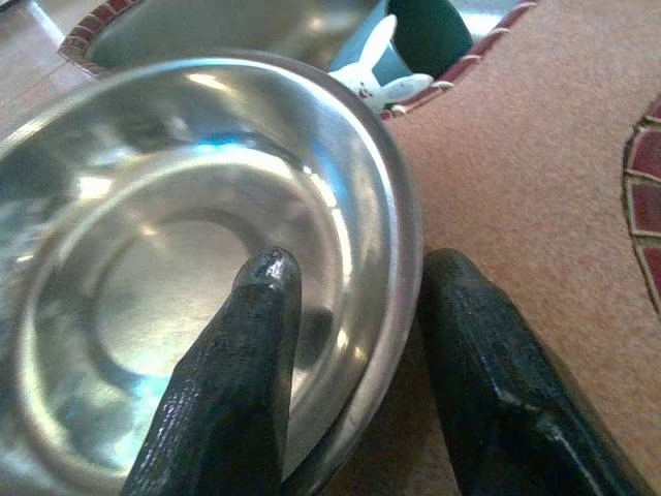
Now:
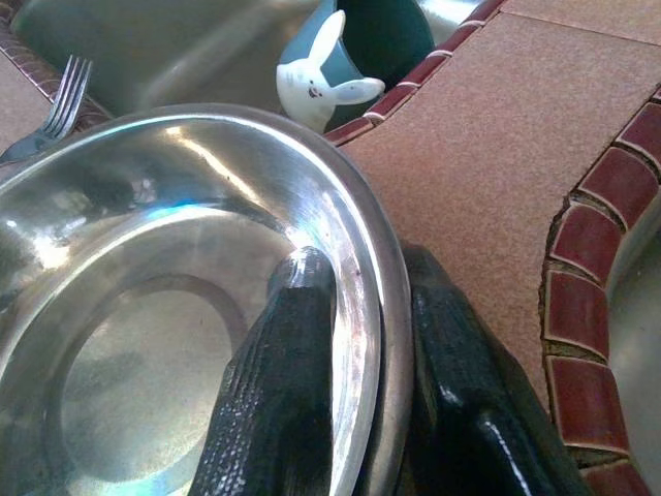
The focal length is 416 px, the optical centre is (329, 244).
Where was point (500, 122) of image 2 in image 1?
[564, 76]
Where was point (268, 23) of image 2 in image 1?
[306, 51]
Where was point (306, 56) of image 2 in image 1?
[357, 60]
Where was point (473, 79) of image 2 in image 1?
[532, 46]
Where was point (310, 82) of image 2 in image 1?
[361, 84]
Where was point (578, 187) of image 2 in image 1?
[650, 118]
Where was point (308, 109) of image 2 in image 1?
hidden
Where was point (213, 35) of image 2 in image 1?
hidden
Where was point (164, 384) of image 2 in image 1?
hidden
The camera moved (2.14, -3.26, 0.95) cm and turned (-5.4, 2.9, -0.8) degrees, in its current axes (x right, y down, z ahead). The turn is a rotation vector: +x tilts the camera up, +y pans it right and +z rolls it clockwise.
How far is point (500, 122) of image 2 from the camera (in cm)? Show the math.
Match in image 1: (564, 76)
Lens distortion: small
With the camera's turn undone = (564, 76) rotated by (5.4, -2.9, 0.8) degrees = (549, 37)
Disparity in y = 37 - 122 = -85 px
Pixels from centre = 37 - 244 = -207 px
Depth = (focal length * move down - pixels from centre * move ahead) / disparity = (416 * (-3.26) - (-207) * 0.95) / (-85) = (-1356.16 - (-196.65)) / (-85) = -1159.51 / (-85) = 13.6 cm
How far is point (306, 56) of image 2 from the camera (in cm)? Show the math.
Match in image 1: (357, 60)
Lens distortion: small
With the camera's turn undone = (357, 60) rotated by (5.4, -2.9, 0.8) degrees = (340, 12)
Disparity in y = 12 - 56 = -44 px
Pixels from centre = 12 - 244 = -232 px
Depth = (focal length * move down - pixels from centre * move ahead) / disparity = (416 * (-3.26) - (-232) * 0.95) / (-44) = (-1356.16 - (-220.4)) / (-44) = -1135.76 / (-44) = 25.8 cm
